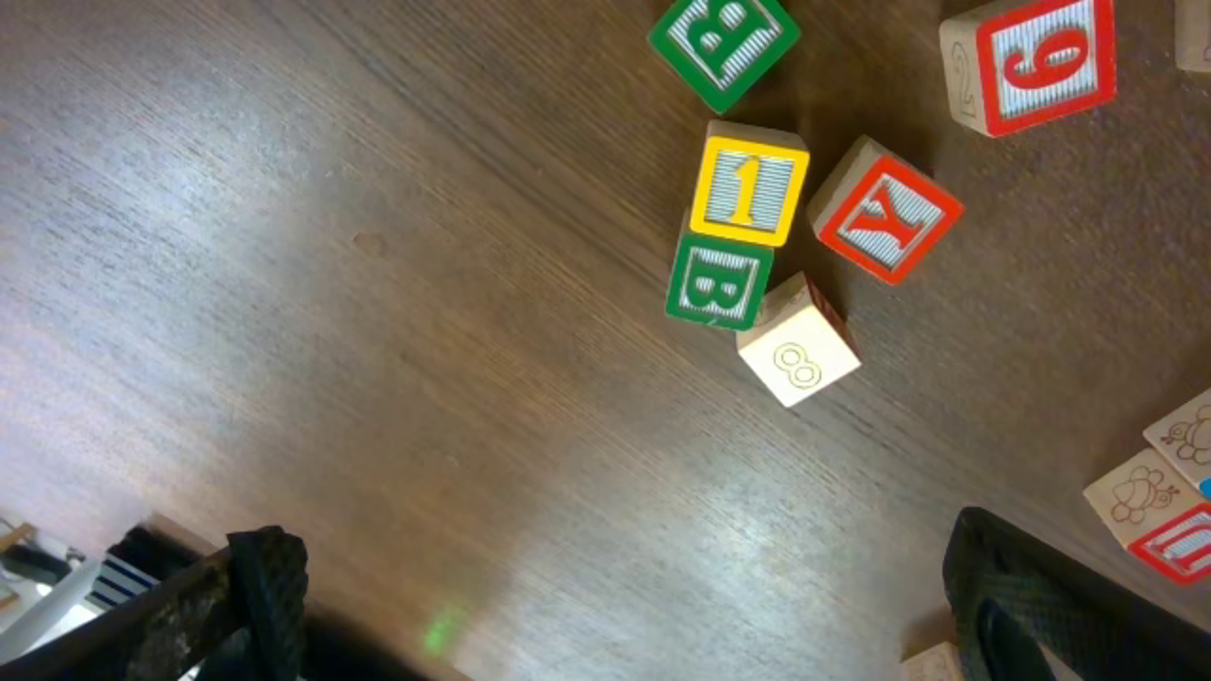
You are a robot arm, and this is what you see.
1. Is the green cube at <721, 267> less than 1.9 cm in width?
no
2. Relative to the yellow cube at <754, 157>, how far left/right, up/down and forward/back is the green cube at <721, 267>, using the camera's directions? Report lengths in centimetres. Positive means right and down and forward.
-0.6, 3.0, 1.8
